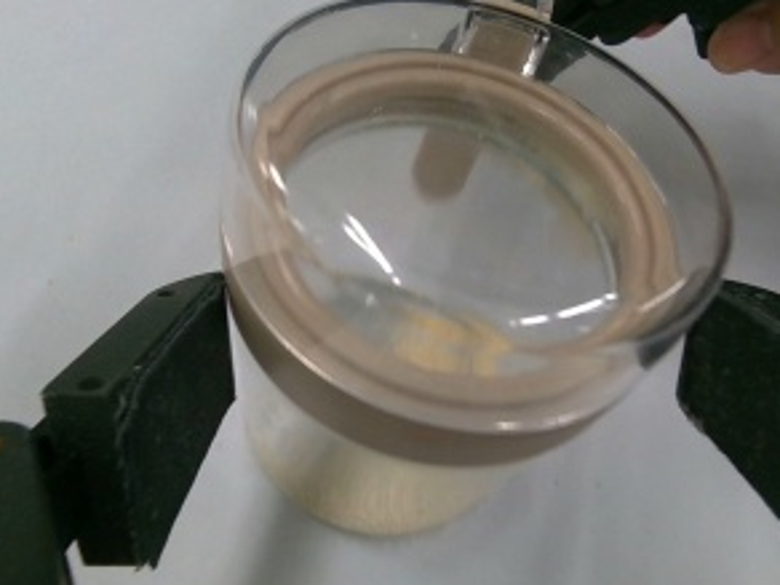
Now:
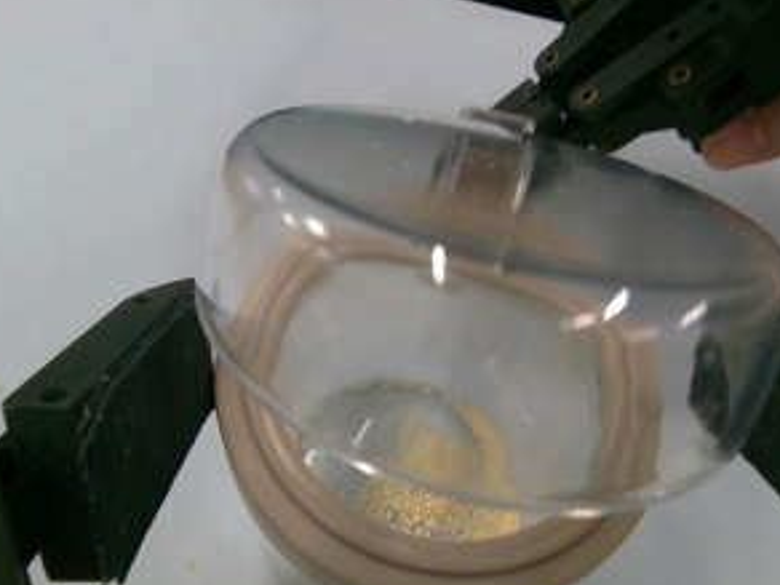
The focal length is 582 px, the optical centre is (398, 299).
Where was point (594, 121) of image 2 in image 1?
[605, 3]
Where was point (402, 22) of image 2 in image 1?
out of view
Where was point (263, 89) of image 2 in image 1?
[249, 3]
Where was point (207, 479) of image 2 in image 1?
hidden
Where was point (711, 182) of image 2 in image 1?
[702, 122]
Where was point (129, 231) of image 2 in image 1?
[106, 133]
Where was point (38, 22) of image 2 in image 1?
out of view
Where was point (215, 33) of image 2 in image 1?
out of view
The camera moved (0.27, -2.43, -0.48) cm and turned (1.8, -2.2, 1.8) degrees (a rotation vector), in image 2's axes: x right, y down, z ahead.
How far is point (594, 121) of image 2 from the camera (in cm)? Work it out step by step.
Same point in image 1: (605, 3)
Lens distortion: small
With the camera's turn undone = (605, 3) rotated by (-1.8, 2.2, -1.8) degrees = (618, 15)
Shift in y = 15 − 121 = -106 px
Pixels from centre = 15 − 299 = -284 px
Depth = (focal length × move down − pixels from centre × move ahead) ÷ shift = (582 × (-2.43) − (-284) × (-0.48)) ÷ (-106) = (-1414.26 − 136.32) ÷ (-106) = -1550.58 ÷ (-106) = 14.6 cm
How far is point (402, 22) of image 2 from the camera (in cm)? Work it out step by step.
Same point in image 1: out of view, so can't triangulate
Estimated depth ≈ 31.1 cm
